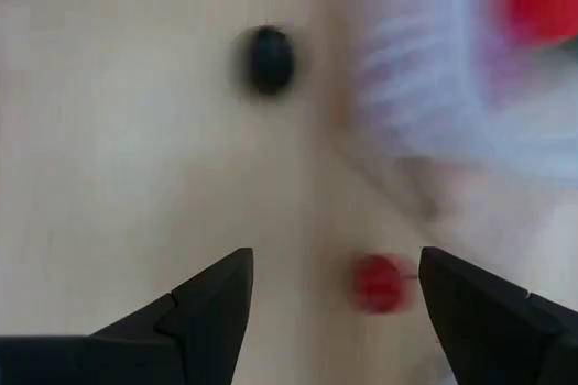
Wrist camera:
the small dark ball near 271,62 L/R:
Left.
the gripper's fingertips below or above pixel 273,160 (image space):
Below.
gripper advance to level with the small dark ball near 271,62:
0.026 metres.
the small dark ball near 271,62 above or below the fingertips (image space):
Above.
